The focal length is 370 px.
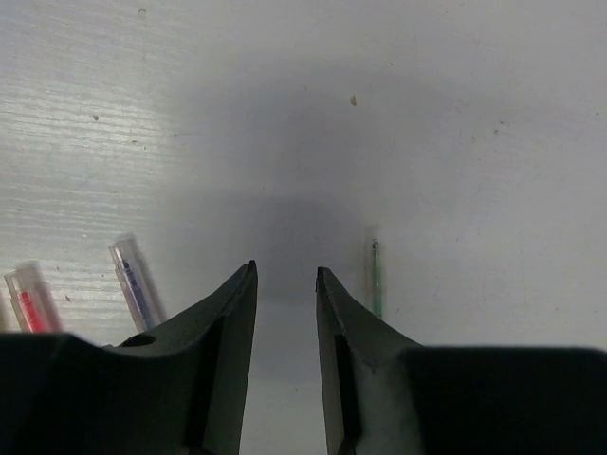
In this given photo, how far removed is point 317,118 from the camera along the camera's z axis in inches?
6.50

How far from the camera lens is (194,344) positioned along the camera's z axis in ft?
0.229

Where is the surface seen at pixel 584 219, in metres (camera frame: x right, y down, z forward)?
(0.169, -0.006, 0.219)

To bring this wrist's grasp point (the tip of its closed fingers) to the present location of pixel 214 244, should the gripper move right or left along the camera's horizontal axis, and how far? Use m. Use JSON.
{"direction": "left", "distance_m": 0.033}

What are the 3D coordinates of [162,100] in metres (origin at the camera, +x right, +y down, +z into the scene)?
(-0.056, -0.052, 0.147)

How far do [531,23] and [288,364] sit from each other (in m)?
0.209

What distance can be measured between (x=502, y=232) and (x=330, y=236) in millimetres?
101

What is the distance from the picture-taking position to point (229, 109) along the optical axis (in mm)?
155

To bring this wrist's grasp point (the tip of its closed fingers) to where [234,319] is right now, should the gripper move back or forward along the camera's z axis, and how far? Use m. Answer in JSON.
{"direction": "back", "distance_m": 0.054}

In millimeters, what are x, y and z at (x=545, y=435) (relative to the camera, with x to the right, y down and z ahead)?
(20, 17, 30)

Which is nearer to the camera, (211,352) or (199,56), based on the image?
(211,352)

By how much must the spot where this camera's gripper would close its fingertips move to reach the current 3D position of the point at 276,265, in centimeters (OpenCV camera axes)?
(-0.6, -0.1, 2.6)

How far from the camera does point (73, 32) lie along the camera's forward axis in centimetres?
13.5

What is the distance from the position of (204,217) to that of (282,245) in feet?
0.124

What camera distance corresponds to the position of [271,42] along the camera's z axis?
15.3 cm

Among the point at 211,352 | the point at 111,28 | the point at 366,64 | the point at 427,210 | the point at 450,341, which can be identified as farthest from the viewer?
the point at 450,341

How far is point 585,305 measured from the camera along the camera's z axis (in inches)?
9.30

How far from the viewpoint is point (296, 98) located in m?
0.161

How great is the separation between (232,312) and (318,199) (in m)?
0.090

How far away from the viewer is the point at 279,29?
153 millimetres

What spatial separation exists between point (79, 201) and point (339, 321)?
0.389 feet

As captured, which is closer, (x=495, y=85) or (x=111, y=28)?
(x=111, y=28)

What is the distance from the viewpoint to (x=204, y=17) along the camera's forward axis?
145 millimetres

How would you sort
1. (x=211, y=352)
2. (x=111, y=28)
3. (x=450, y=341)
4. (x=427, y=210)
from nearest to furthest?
(x=211, y=352), (x=111, y=28), (x=427, y=210), (x=450, y=341)

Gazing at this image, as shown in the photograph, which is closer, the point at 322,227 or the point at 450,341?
the point at 322,227

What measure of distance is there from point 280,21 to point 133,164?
0.084 m

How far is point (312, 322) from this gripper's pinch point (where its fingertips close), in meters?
0.050
